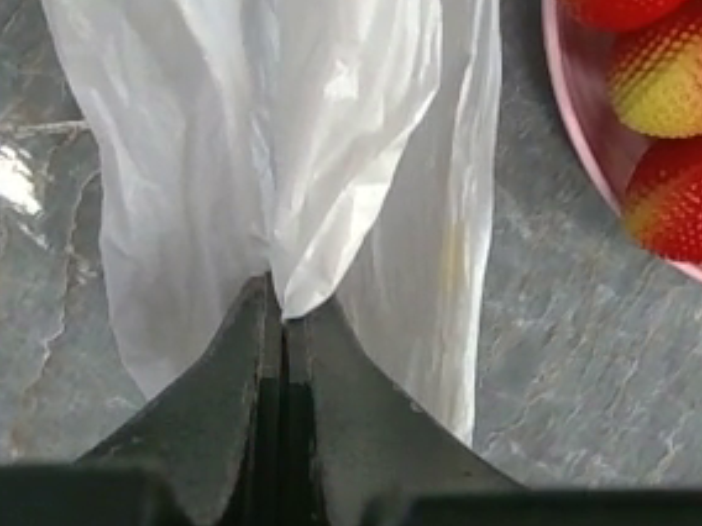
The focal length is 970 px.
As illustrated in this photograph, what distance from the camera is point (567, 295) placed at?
1.049 ft

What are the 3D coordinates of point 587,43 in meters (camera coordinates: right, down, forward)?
(0.069, -0.065, 0.283)

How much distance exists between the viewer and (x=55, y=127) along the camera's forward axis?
0.264 metres

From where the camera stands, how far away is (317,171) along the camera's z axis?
0.137 meters

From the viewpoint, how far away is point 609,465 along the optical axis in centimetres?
34.4

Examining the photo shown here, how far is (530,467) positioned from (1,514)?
31.7 cm

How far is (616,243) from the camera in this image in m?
0.319

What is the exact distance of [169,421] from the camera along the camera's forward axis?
91mm

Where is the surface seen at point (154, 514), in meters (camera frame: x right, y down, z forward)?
(-0.007, 0.009, 0.037)

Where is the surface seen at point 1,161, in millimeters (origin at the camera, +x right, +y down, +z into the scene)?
(-97, -28, 263)

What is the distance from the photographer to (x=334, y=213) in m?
0.136

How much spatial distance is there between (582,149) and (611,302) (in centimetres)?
6.9

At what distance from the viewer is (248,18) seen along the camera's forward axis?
151mm

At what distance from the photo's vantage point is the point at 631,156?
0.296 meters
